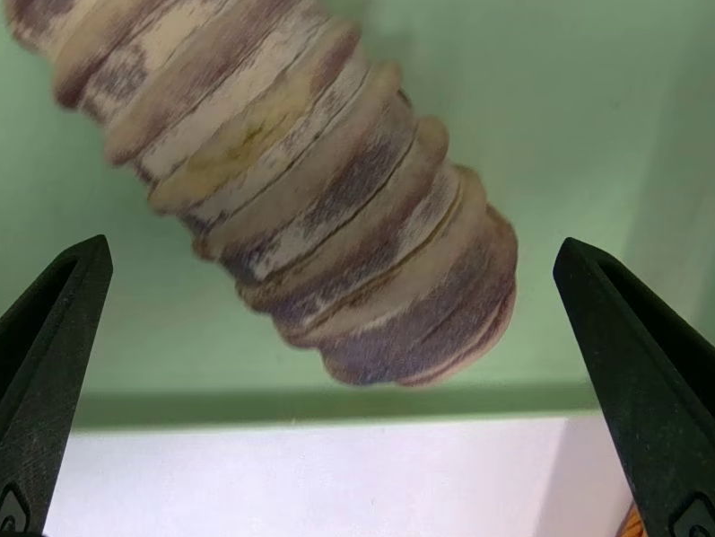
Q: Depth of the spot at (373, 203) from the viewer?
A: approx. 13.6 cm
Q: distance camera the spot at (531, 347)
A: approx. 21.9 cm
Q: The spot at (421, 532) to the spot at (483, 245), how far?
A: approx. 14.3 cm
Q: So how far away from us is the spot at (466, 134) in this picture?
A: approx. 18.1 cm
Q: Distance of the spot at (516, 22) relative to the spot at (531, 347)?
A: approx. 11.0 cm
Q: is the spot at (421, 532) nearer to camera compared to the spot at (483, 245)
A: no
Q: what's the real distance the spot at (373, 203) to the spot at (466, 134)
A: approx. 5.9 cm
